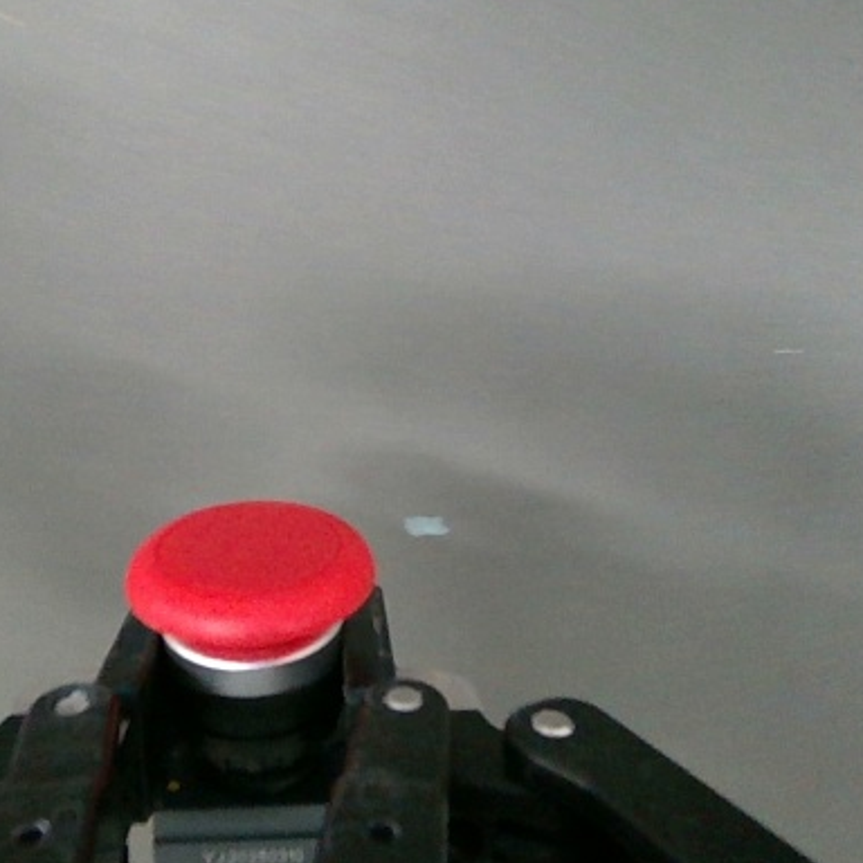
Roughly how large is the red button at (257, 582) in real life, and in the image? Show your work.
Actual size ≈ 3.9 cm
Edge pixels: (126, 582), (374, 582)
Apparent size = 374 − 126 = 248 px
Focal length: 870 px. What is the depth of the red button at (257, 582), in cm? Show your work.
Distance = focal length × actual size / apparent size = 870 × 3.9 / 248 = 13.7 cm
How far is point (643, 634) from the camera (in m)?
0.251
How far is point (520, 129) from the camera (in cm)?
22.3
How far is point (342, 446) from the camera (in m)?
0.251
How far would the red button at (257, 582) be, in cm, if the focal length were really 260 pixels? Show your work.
Distance = focal length × actual size / apparent size = 260 × 3.9 / 248 = 4.1 cm
